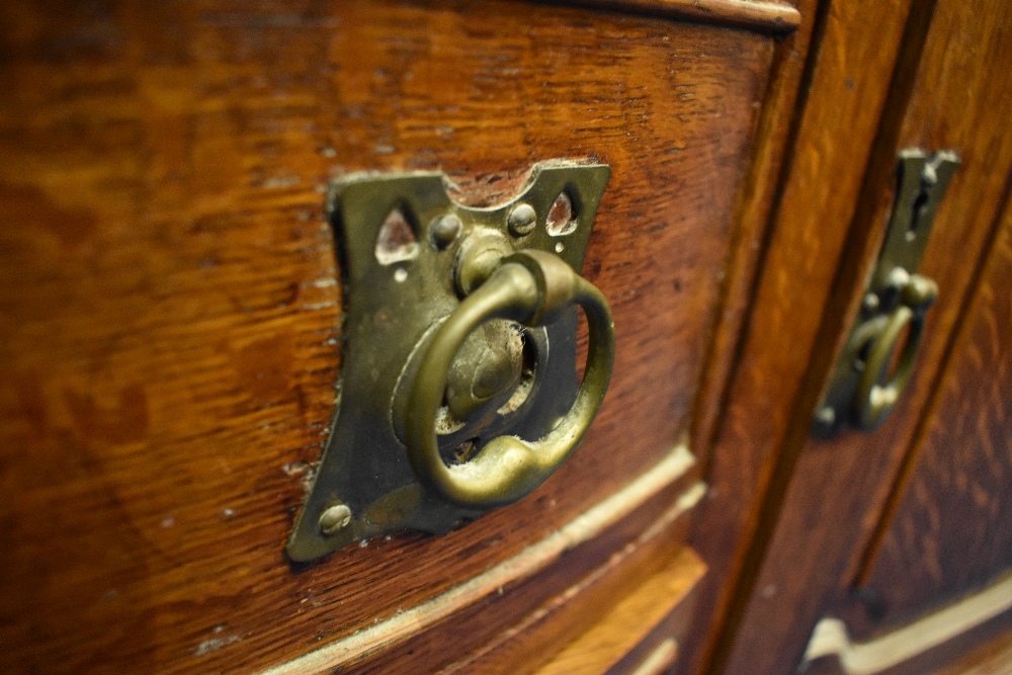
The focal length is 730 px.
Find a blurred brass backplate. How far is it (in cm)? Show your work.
Location: (403, 328)
Edges: (312, 559), (539, 164)
Size in the image = √((539 - 312)² + (559 - 164)²) = 456 px
Real size ≈ 8.4 cm
Distance from the camera = focal length × real size / size in the image = 730 × 8.4 / 456 = 13.4 cm
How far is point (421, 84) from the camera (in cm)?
12.1
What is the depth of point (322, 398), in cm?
12.9
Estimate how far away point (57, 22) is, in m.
0.09
